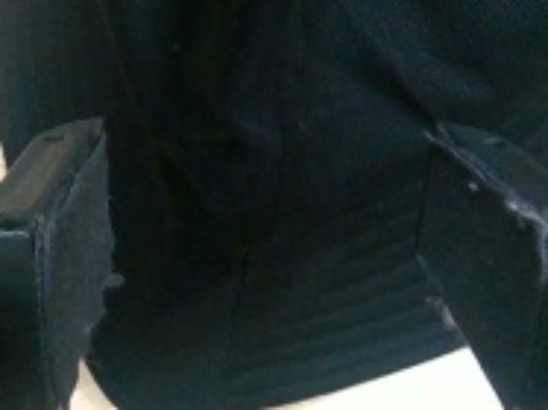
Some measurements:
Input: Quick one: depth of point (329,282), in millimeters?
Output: 183 millimeters or so.
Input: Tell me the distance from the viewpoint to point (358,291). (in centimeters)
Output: Roughly 18.9 centimeters.
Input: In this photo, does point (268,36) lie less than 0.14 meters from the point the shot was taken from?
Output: yes
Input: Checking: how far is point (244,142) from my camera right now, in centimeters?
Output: Roughly 11.8 centimeters from the viewpoint.
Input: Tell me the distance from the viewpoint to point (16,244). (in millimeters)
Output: About 71 millimeters.
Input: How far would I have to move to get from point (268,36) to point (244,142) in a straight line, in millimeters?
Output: I get 23 millimeters.
